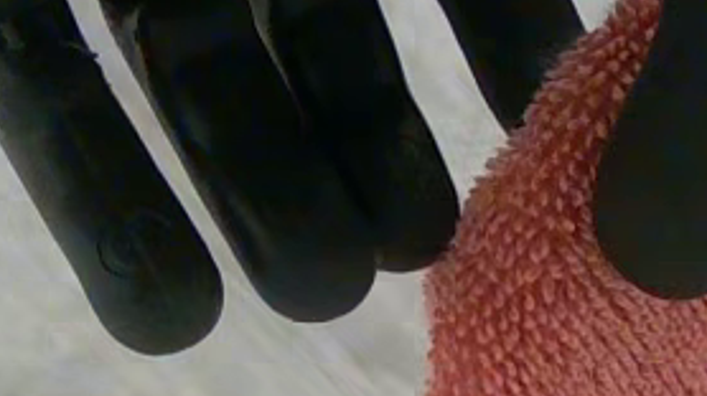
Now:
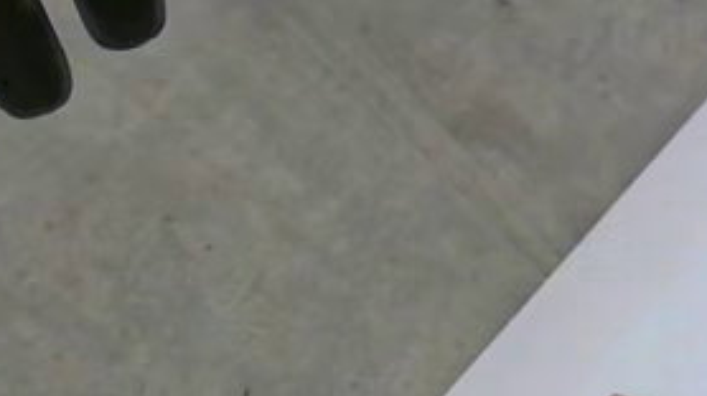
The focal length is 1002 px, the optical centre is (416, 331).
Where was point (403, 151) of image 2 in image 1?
[311, 377]
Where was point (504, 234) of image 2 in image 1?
out of view
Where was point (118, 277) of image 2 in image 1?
out of view
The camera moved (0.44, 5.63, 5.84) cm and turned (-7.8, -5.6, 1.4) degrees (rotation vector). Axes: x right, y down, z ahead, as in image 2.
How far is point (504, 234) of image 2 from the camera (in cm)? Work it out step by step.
In image 1: out of view, so can't triangulate
Depth by eye ≈ 68.4 cm
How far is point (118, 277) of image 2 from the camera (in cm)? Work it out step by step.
In image 1: out of view, so can't triangulate
Depth by eye ≈ 62.1 cm
